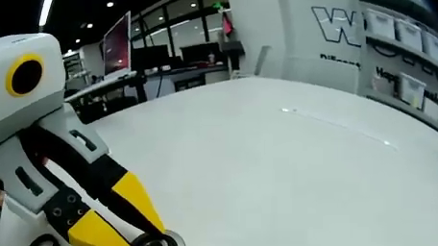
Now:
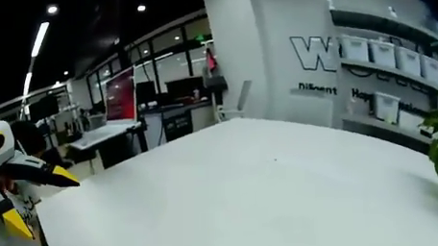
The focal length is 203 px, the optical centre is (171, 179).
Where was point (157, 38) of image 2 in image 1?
[171, 4]
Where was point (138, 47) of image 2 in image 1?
[153, 13]
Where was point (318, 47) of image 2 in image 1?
[341, 20]
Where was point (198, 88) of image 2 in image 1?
[213, 53]
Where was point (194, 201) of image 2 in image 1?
[178, 149]
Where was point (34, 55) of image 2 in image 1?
[41, 24]
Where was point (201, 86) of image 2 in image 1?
[216, 50]
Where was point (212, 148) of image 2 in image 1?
[218, 99]
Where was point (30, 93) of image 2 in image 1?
hidden
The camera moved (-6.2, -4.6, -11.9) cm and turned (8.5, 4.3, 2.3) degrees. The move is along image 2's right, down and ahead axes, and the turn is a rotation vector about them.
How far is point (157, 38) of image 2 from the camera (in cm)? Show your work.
In image 1: (171, 4)
Lens distortion: too large to triangulate
Depth ~ 365.8 cm
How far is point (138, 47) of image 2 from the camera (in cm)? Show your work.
In image 1: (153, 13)
Lens distortion: too large to triangulate
Depth ~ 403.8 cm
